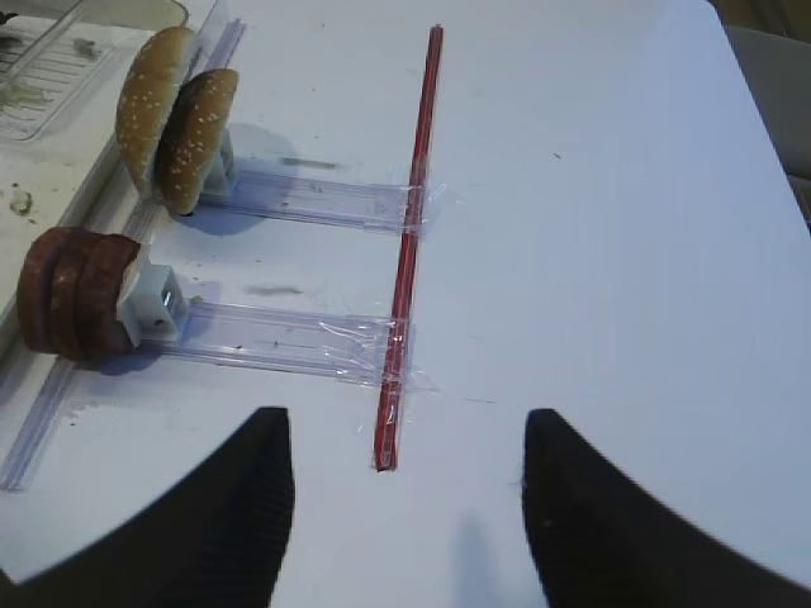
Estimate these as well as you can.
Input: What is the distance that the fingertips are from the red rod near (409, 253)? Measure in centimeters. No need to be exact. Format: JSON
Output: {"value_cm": 24}
